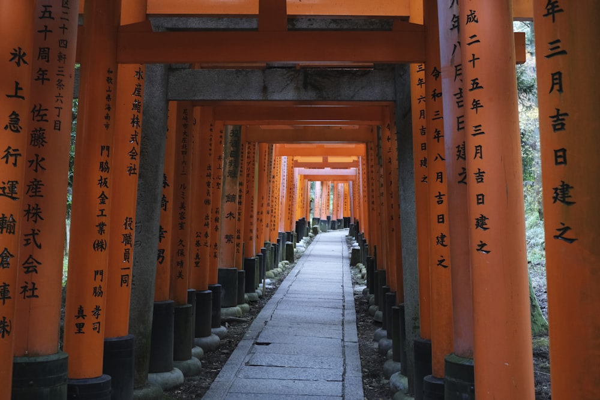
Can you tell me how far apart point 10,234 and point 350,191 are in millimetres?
24012

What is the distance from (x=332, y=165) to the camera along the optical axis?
17.2 meters

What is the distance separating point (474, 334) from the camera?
2.43 metres

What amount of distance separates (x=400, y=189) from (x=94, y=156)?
2.76 m

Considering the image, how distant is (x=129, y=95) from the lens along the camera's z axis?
4281 mm

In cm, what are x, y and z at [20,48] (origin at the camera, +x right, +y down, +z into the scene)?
(-144, -78, 269)

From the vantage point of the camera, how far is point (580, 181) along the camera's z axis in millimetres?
1858

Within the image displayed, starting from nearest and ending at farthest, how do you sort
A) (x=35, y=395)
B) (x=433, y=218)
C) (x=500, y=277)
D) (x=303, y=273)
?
(x=500, y=277)
(x=35, y=395)
(x=433, y=218)
(x=303, y=273)

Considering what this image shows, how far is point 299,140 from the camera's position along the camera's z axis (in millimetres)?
9609

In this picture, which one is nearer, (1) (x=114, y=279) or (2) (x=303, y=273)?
(1) (x=114, y=279)

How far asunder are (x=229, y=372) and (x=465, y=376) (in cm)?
346

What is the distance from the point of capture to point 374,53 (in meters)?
3.87

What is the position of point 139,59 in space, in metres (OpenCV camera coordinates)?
(-1.21, -1.06, 3.95)

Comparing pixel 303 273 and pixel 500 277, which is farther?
pixel 303 273

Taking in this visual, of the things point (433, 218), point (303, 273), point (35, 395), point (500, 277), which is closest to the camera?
point (500, 277)

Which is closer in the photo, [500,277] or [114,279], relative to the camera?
[500,277]

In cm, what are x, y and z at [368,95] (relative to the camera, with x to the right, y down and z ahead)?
(71, -109, 544)

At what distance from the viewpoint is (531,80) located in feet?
30.9

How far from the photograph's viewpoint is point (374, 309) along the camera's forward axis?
908 cm

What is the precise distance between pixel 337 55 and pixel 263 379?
3.44 meters

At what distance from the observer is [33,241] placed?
10.2 ft

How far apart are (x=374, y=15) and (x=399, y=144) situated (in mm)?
1217

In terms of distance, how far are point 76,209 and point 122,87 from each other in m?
1.16
